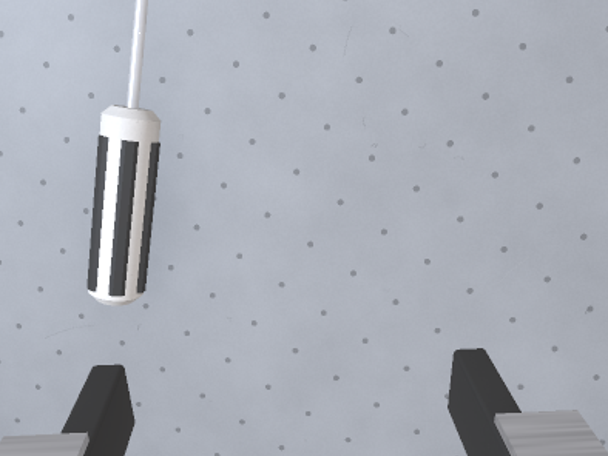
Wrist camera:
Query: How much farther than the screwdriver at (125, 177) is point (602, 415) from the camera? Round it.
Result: Around 3 centimeters, I think.
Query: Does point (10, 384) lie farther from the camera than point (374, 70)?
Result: yes
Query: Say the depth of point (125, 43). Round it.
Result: 19 centimeters from the camera.
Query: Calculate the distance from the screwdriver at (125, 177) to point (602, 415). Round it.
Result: Roughly 19 centimeters in a straight line.
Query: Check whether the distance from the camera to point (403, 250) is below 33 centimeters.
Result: yes
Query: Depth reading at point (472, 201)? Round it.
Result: That's 19 centimeters.
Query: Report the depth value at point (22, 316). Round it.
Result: Roughly 21 centimeters.
